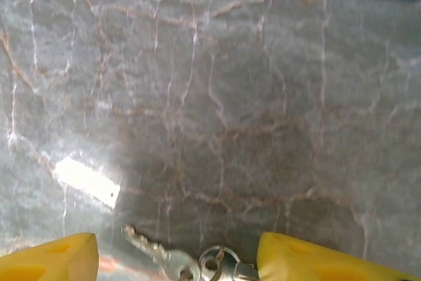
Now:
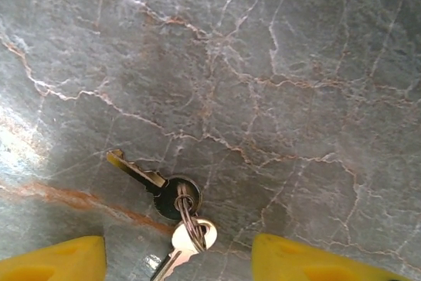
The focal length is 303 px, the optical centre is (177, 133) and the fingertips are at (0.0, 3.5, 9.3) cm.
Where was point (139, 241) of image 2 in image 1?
out of view
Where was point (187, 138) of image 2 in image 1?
[172, 199]
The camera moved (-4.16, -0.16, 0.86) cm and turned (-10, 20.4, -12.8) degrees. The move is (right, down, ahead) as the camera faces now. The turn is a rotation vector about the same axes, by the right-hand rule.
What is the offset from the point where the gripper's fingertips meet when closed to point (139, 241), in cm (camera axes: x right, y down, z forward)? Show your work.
Same point in image 1: out of view, so can't triangulate
Depth ≈ 9.3 cm
Right of the camera = (x − centre x) × depth / focal length = (139 − 177) × 9.3 / 303 = -1.2 cm
Down from the camera = (y − centre y) × depth / focal length = (241 − 133) × 9.3 / 303 = 3.3 cm
From the fingertips = (right, down, depth) − fingertips = (-1.2, 3.3, 9.3) − (0.0, 3.5, 9.3) = (-1.2, -0.2, 0.0) cm
Is that point where the fingertips would close? yes
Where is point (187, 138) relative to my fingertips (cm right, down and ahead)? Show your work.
Same point in image 1: (172, 199)
Lens distortion: small
Corrected for the turn = (172, 199) rotated by (10, -20.4, 12.8) degrees = (51, 133)
Disparity in x = 51 − 187 = -136 px
Pixels from centre = 51 − 177 = -126 px
Depth = (focal length × move right − pixels from centre × move ahead) / disparity = (303 × (-4.16) − (-126) × 0.86) / (-136) = (-1260.48 − (-108.36)) / (-136) = -1152.12 / (-136) = 8.5 cm
Right of the camera = (x − centre x) × depth / focal length = (187 − 177) × 8.5 / 303 = 0.3 cm
Down from the camera = (y − centre y) × depth / focal length = (138 − 133) × 8.5 / 303 = 0.1 cm
From the fingertips = (right, down, depth) − fingertips = (0.3, 0.1, 8.5) − (0.0, 3.5, 9.3) = (0.3, -3.4, -0.8) cm
Is that point where the fingertips would close? no
